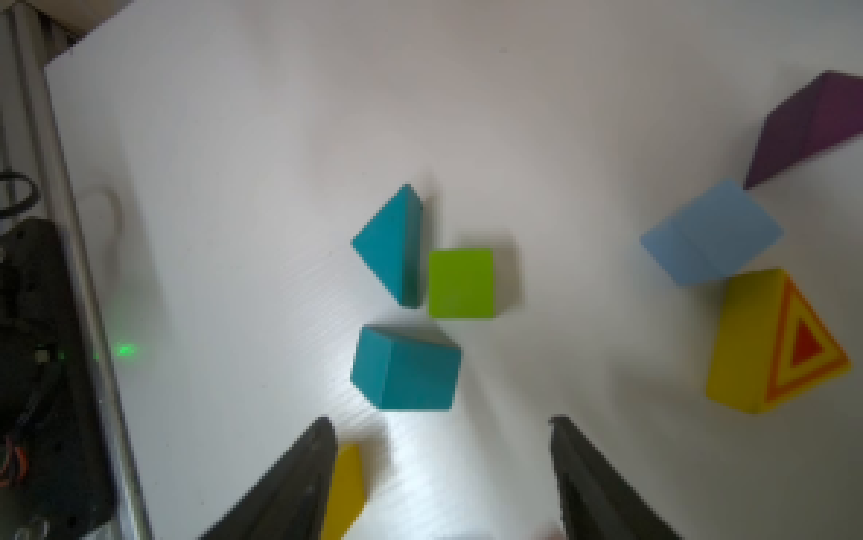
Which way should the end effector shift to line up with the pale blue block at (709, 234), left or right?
right
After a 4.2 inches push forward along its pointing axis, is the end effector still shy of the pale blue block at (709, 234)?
nope
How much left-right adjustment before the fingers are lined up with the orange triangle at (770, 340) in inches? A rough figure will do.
right: 5
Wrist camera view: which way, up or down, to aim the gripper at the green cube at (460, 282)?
up
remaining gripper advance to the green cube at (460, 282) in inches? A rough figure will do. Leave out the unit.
2
